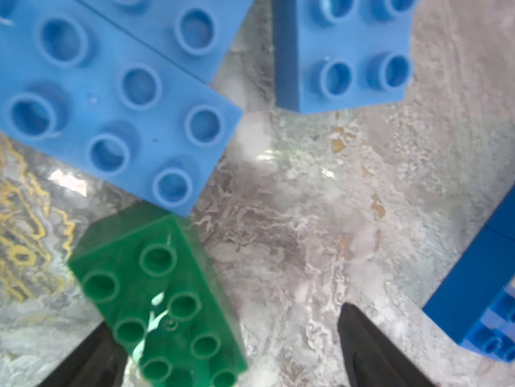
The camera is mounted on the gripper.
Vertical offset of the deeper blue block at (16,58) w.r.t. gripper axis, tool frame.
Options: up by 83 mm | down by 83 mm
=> up by 83 mm
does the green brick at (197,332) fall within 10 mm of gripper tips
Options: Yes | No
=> No
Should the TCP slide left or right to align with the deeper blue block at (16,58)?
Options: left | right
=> left
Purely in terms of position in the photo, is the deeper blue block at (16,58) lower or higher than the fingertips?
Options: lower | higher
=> higher
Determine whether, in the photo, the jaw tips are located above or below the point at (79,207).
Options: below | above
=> below
